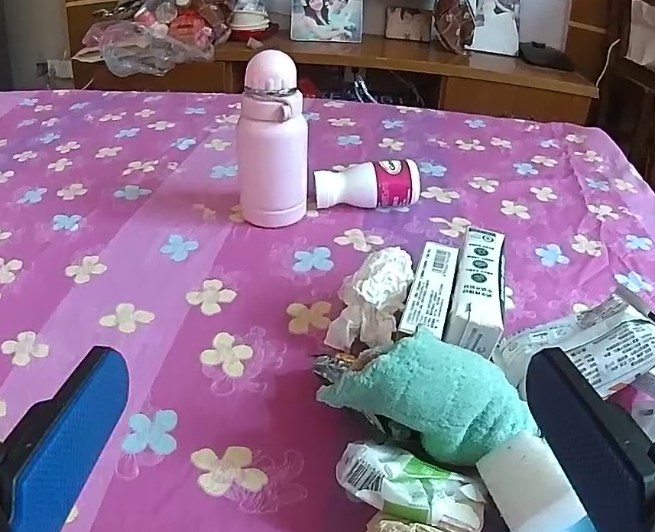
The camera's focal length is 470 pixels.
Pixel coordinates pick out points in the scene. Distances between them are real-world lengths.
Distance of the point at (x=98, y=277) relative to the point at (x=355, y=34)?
140.6 cm.
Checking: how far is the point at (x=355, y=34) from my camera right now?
148.9 cm.
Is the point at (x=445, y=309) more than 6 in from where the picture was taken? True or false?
True.
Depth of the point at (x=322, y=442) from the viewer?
27.4 cm.
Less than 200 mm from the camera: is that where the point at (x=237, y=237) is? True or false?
False.
